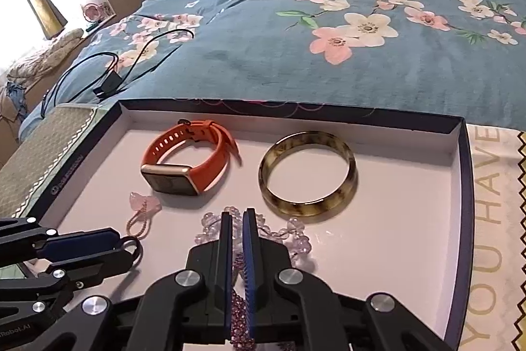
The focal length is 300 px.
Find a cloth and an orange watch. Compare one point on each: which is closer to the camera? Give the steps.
Cloth: pixel (439, 19), depth ≈ 39.1 cm
Orange watch: pixel (165, 178), depth ≈ 19.8 cm
Comparison: 19.8 < 39.1
Closer: orange watch
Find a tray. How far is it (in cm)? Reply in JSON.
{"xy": [401, 239], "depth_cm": 13.3}
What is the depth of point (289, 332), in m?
0.067
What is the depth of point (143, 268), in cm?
17.7
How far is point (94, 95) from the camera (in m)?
0.667
